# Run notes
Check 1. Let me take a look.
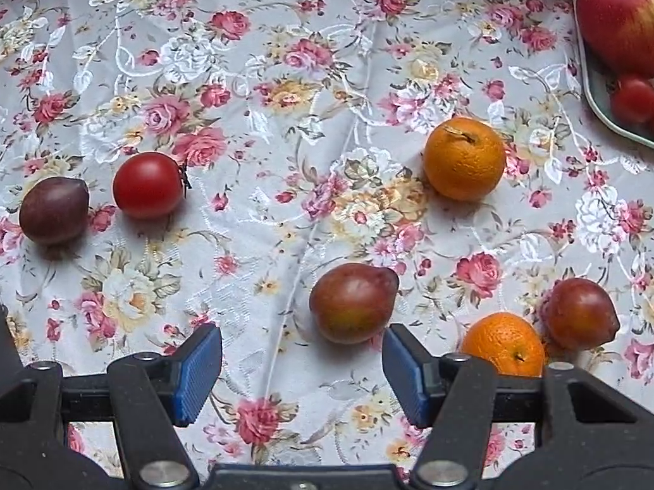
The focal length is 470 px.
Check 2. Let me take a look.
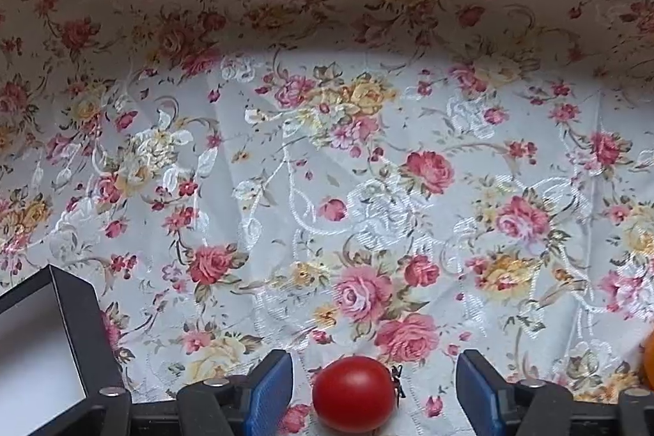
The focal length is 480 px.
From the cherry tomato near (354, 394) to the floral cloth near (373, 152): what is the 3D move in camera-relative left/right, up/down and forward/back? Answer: 0.007m to the right / 0.111m up / 0.066m forward
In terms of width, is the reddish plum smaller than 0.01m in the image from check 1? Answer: no
